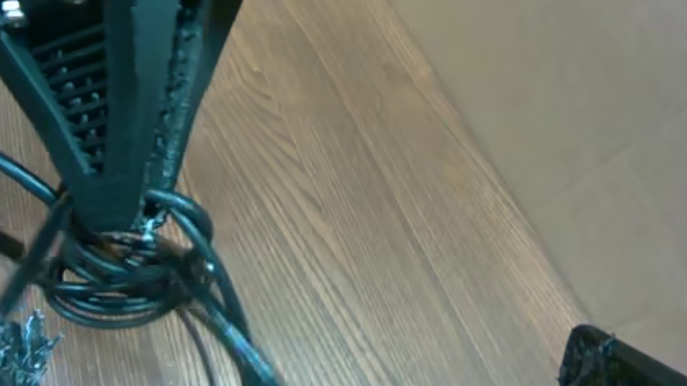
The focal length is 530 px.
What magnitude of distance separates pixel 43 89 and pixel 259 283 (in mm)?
365

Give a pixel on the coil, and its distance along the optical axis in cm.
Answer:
(115,277), 14.3 cm

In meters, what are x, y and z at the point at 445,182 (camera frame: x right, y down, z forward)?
(0.119, -0.014, 0.637)

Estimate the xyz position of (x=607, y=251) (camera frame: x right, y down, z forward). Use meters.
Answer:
(0.279, 0.061, 0.588)

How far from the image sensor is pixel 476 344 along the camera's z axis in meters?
0.538

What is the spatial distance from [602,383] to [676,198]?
514mm

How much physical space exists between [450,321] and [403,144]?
21.2 cm

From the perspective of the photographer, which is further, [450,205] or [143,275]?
[450,205]

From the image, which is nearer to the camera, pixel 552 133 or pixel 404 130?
pixel 552 133

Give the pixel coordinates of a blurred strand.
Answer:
(272, 381)

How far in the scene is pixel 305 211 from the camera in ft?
1.764

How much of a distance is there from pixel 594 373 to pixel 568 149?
55.7cm

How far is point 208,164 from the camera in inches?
20.52

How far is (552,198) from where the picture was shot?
630 mm

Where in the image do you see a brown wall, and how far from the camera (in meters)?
(638, 62), 0.524 meters

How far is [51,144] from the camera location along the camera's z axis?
0.437 feet

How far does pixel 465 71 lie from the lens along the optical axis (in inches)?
27.49

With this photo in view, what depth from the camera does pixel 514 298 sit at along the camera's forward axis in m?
0.585

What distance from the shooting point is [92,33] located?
12.5 cm

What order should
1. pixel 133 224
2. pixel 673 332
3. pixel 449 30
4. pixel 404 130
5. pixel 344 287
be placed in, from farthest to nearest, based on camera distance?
1. pixel 449 30
2. pixel 404 130
3. pixel 673 332
4. pixel 344 287
5. pixel 133 224
